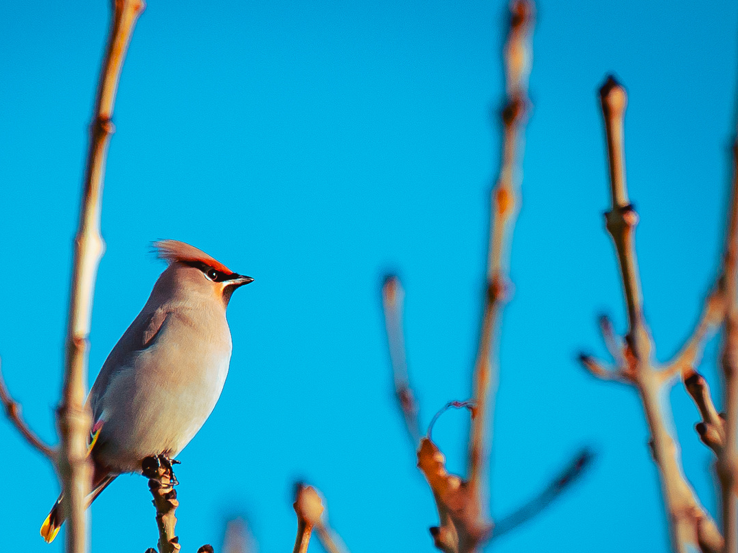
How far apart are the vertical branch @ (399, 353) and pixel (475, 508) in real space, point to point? ~13.4 centimeters
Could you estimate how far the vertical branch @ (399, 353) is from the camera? ~88.4 centimeters
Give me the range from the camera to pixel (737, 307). ~79.6 centimeters
